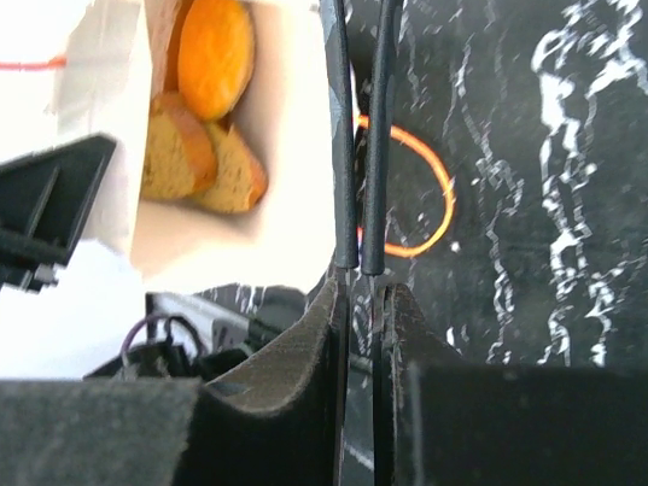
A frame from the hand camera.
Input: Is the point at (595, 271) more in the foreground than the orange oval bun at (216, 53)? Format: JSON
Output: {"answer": true}
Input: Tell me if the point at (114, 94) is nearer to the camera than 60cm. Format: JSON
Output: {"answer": true}
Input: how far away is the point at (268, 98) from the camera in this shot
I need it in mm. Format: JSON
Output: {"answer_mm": 459}
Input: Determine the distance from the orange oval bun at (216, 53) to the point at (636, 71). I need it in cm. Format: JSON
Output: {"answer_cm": 33.2}
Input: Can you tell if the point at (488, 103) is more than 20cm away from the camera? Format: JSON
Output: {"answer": true}
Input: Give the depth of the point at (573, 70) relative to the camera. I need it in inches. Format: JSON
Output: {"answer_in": 9.6}
